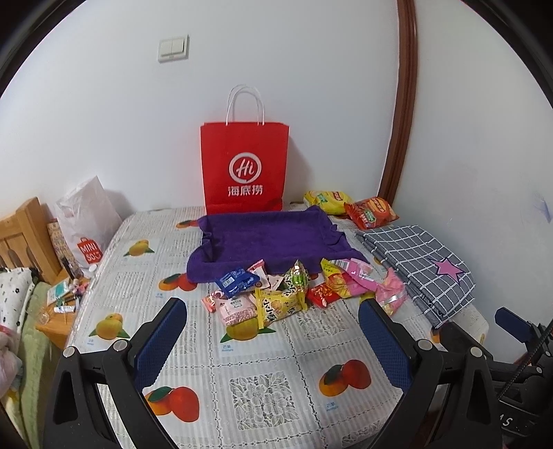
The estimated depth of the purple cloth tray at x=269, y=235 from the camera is 547 millimeters.
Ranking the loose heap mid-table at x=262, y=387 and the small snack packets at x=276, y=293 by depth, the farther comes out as the small snack packets.
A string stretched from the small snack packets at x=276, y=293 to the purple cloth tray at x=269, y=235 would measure 236 millimeters.
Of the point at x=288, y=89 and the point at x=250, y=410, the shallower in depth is the point at x=250, y=410.
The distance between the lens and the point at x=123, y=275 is 381 millimeters.
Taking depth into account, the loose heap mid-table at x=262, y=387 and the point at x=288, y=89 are 713 millimeters apart.
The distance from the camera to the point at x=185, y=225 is 574 millimeters.
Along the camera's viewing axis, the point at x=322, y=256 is 433 millimeters out.
